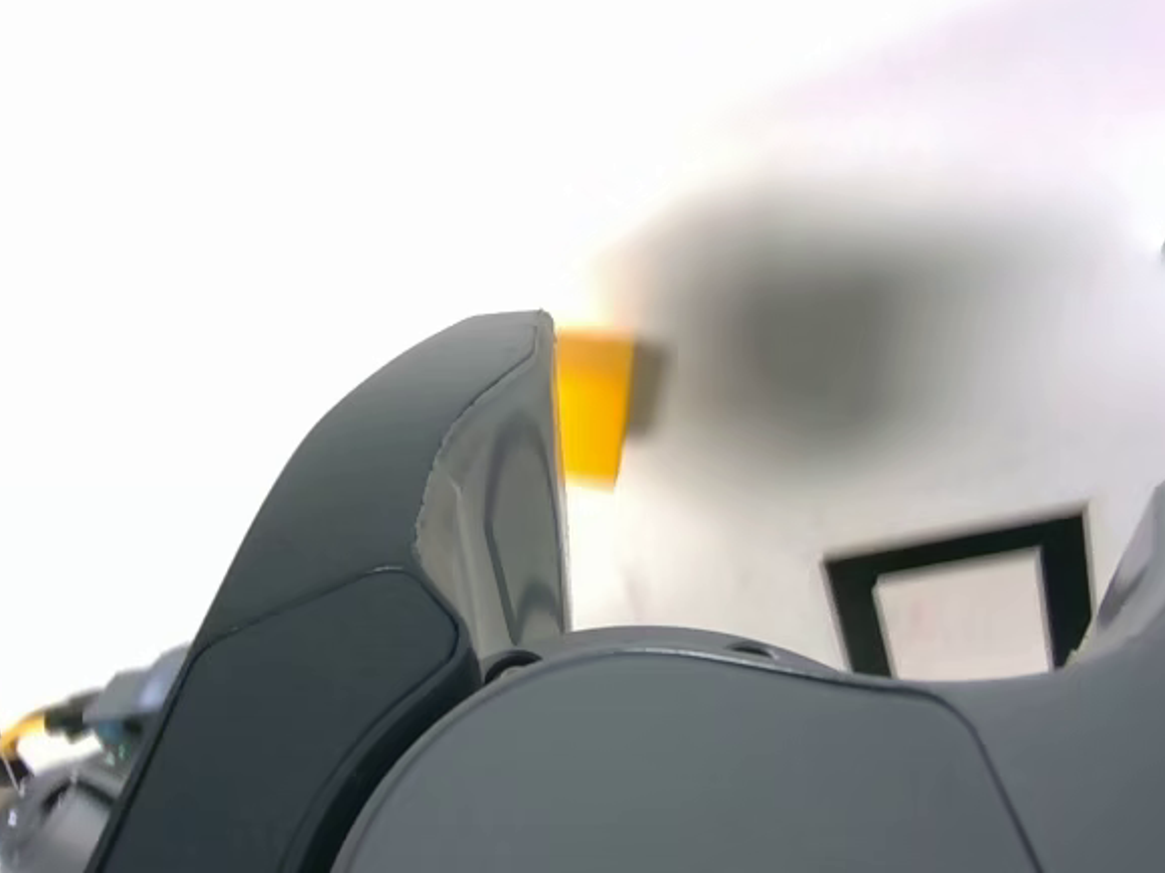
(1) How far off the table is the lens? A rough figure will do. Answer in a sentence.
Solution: It's 0.27 metres up.
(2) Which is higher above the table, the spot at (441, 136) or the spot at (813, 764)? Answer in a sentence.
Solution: It's the spot at (813, 764).
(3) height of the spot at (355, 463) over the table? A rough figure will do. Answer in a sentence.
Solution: It's 0.20 metres up.
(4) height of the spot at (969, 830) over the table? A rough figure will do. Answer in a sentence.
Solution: It's 0.23 metres up.
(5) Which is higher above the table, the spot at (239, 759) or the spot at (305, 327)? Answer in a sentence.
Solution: The spot at (239, 759) is higher.
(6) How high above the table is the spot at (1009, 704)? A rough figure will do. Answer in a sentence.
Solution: It's 0.22 metres up.
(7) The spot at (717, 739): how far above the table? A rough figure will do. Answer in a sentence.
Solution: It's 0.23 metres up.
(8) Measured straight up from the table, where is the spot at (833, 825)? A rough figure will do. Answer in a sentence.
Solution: Its height is 0.23 metres.
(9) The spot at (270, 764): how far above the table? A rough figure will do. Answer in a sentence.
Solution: It's 0.23 metres up.
